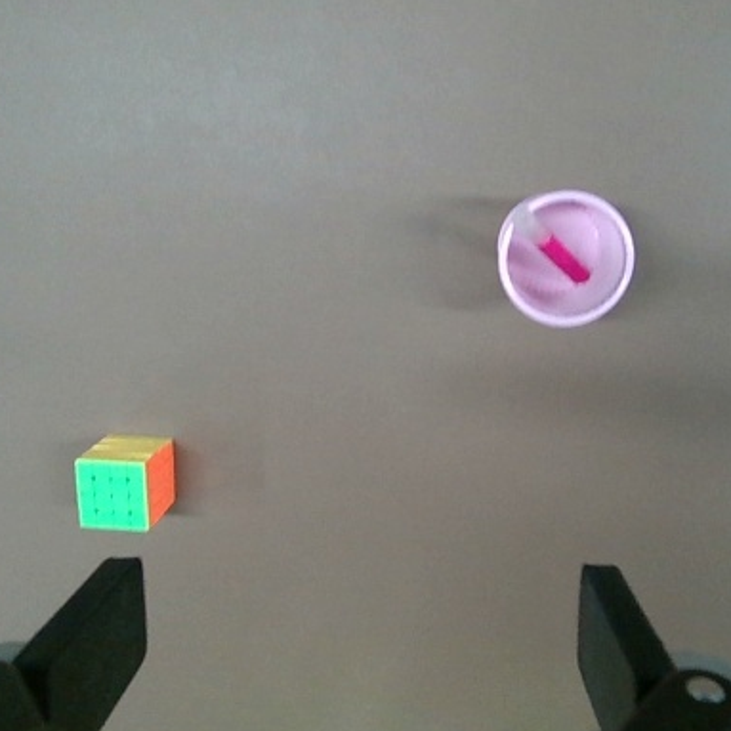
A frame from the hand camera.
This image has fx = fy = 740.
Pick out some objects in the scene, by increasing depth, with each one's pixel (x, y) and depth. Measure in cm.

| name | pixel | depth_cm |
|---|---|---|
| pink marker | [527, 224] | 48.4 |
| pink cup | [592, 229] | 57.0 |
| colorful puzzle cube | [123, 481] | 59.6 |

